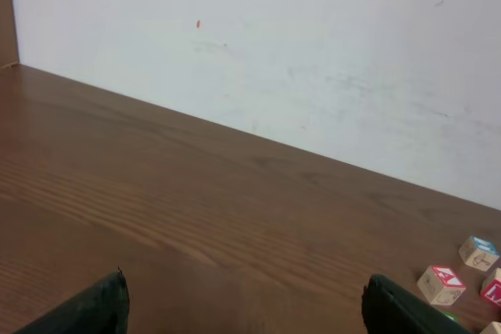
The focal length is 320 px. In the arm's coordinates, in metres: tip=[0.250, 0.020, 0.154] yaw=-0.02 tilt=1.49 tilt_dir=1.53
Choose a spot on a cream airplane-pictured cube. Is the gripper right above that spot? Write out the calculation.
Cream airplane-pictured cube: at (442, 286)
Going straight down, the gripper lands: below the image
Offset right in the image ≈ 0.249 m
Offset up in the image ≈ 0.163 m
Image right, in the arm's axes = (cos(yaw), sin(yaw)) = (cos(-0.02), sin(-0.02)) = (1.000, -0.020)
Image up, in the arm's axes = (-sin(yaw), cos(yaw)) = (0.020, 1.000)
Move = offset right × image right + offset up × image up = 0.249 × (1.000, -0.020) + 0.163 × (0.020, 1.000) = (0.252, 0.158) m
Goal = tip + move = (0.250, 0.020) + (0.252, 0.158) = (0.502, 0.178) m
Length of the move = √(0.252² + 0.158²) = 0.297 m
Lined up (within 0.02 m)? 0.297 ≥ 0.02, so no
